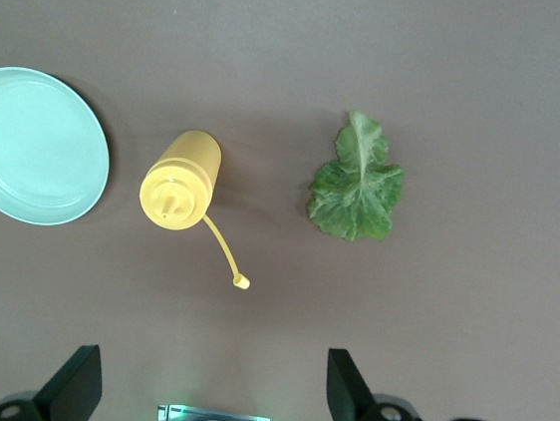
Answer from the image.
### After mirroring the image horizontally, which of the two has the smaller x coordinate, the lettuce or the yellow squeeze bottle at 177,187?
the lettuce

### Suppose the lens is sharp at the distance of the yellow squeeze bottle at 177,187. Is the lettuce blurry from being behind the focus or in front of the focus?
behind the focus

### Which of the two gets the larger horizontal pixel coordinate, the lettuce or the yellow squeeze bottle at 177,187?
the lettuce

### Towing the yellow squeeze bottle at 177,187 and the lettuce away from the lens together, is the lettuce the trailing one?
no

